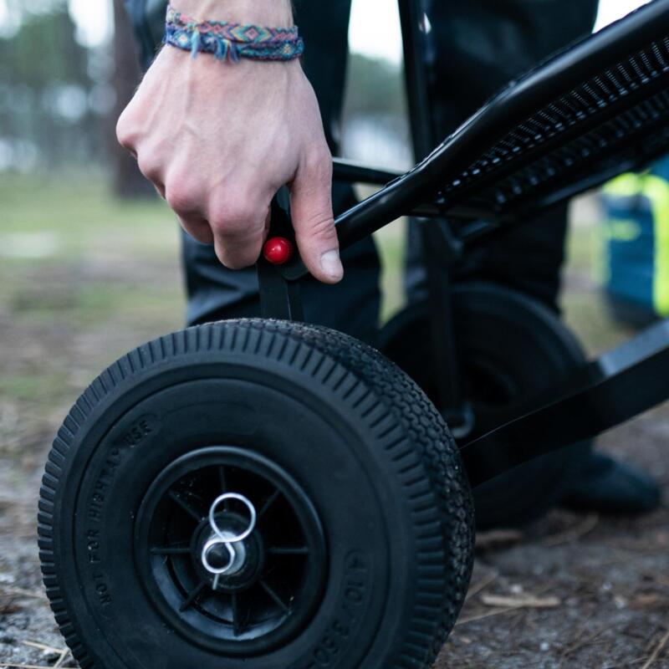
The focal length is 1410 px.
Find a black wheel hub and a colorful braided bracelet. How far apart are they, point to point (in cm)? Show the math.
Black wheel hub: at (258, 562), depth ~ 82.1 cm
Colorful braided bracelet: at (232, 38), depth ~ 81.2 cm
Difference in the image plane ~ 30.3 cm
Depth difference = 82.1 - 81.2 = 0.9 cm
Distance = sqrt(difference in the image plane**2 + depth difference**2) = sqrt(30.3**2 + 0.9**2) = 30.3 cm
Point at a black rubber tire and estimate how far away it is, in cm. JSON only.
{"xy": [498, 385], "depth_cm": 126.8}
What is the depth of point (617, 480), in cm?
135.3
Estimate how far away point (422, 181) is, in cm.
84.7
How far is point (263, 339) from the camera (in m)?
0.81
